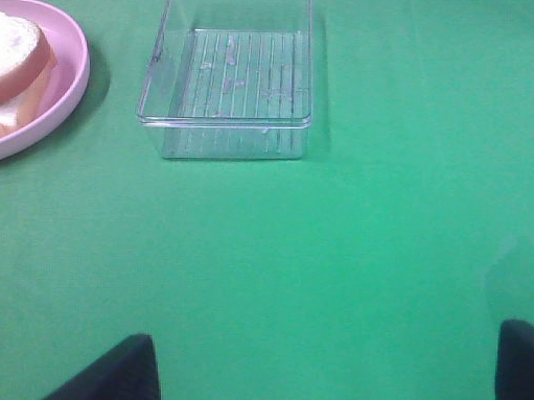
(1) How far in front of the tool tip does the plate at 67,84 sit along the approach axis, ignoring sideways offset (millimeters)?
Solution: 389
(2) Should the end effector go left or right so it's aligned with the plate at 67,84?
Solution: left
